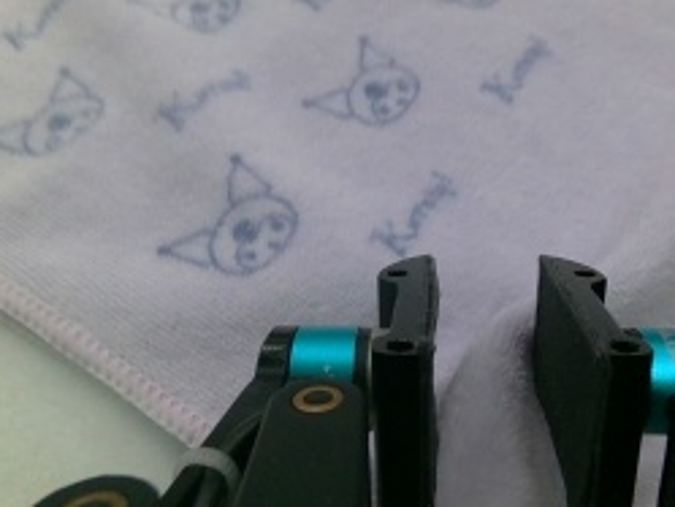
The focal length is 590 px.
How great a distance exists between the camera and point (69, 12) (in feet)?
0.590

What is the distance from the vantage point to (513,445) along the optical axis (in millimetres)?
90

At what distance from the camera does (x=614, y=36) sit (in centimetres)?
16.4

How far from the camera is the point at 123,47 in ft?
0.562

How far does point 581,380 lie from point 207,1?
0.156 m

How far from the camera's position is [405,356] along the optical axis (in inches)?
2.89

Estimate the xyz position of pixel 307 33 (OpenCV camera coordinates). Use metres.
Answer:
(-0.008, -0.062, 0.173)

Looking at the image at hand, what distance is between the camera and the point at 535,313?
10.4cm

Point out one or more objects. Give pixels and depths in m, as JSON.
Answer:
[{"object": "towel", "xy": [302, 117], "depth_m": 0.154}]

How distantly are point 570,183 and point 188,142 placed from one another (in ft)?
0.297

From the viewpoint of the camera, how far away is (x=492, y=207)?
0.431 ft

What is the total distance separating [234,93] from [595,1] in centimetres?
11.0

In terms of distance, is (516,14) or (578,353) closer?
(578,353)

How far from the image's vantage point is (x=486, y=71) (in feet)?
0.531

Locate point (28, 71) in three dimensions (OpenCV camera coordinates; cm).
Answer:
(-7.8, -4.7, 16.7)

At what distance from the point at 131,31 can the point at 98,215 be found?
0.225ft

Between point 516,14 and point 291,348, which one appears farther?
point 516,14

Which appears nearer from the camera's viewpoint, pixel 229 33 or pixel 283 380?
pixel 283 380
